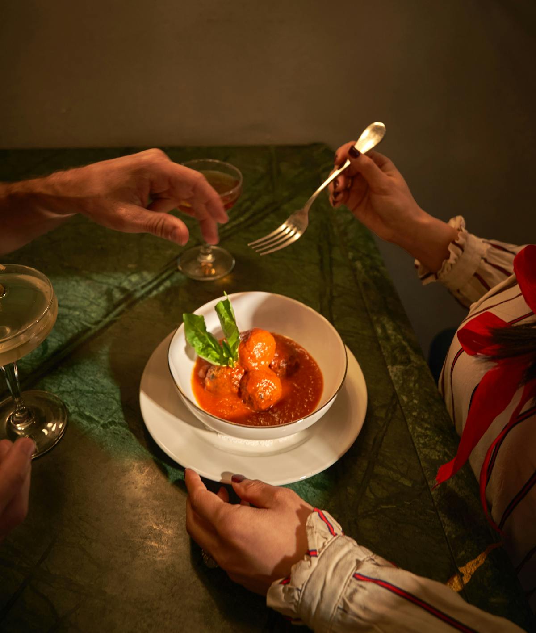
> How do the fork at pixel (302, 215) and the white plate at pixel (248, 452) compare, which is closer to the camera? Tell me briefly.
the white plate
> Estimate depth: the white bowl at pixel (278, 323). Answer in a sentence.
I'd say 73.1 centimetres.
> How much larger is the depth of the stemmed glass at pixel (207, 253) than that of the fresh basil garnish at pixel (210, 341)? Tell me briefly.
Roughly 18.9 centimetres.
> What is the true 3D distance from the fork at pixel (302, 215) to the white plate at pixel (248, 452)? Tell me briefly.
roughly 33.8 centimetres
